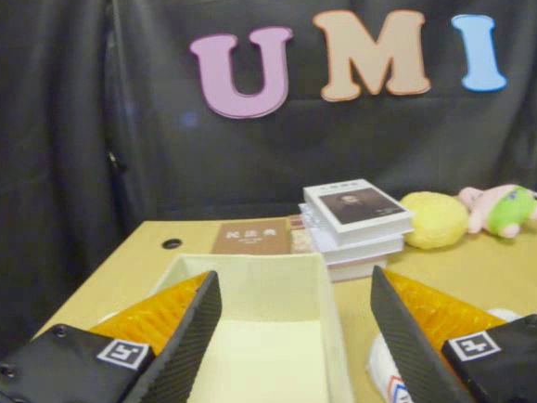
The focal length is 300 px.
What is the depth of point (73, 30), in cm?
76.0
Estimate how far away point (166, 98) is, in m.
0.937
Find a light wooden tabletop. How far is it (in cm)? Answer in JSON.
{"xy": [531, 275], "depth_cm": 42.2}
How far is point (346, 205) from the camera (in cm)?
65.6
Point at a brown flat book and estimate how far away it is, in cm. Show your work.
Location: (251, 238)
Opposite edges: (216, 238), (292, 235)
Size in the image = √((292 - 216)² + (238 - 235)²) = 76 px
True size ≈ 17.8 cm
Depth = focal length · true size / size in the image = 300 · 17.8 / 76 = 70.3 cm
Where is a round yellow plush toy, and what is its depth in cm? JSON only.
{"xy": [434, 219], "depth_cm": 58.7}
